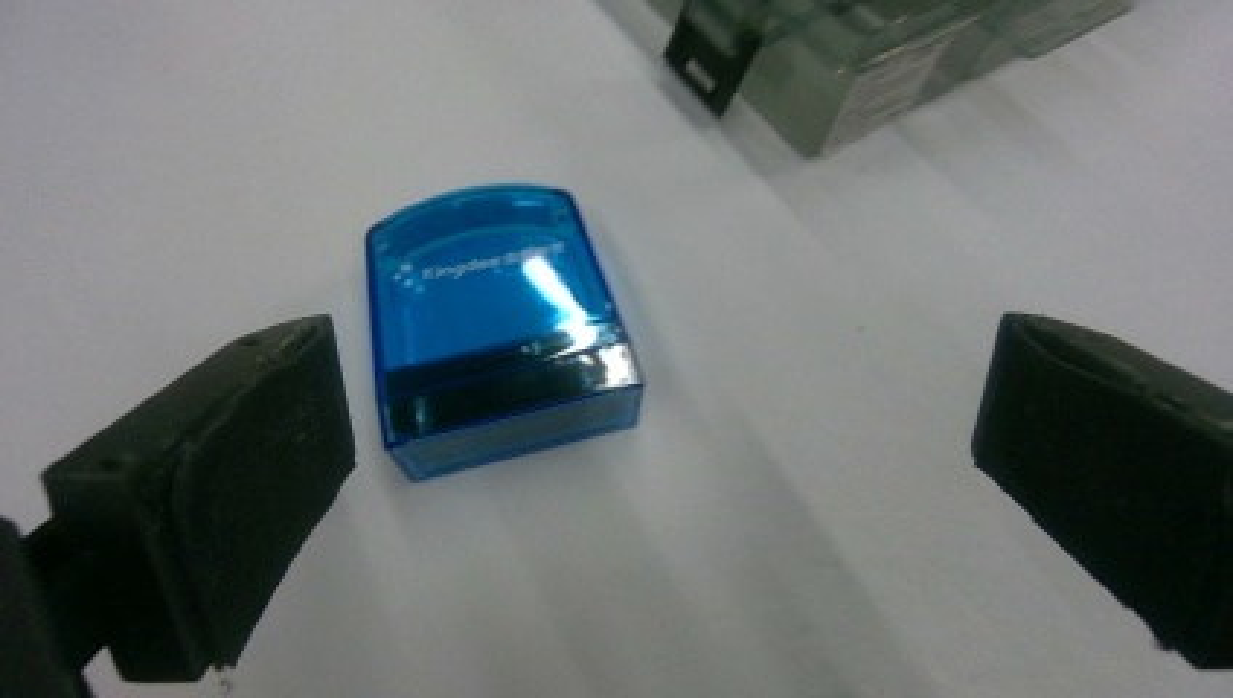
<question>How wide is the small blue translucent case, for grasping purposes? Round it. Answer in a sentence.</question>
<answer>The width across the small blue translucent case works out to 5 cm.</answer>
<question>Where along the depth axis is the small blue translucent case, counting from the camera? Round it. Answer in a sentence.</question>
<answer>Measured from the camera, the small blue translucent case is 12 cm away.</answer>
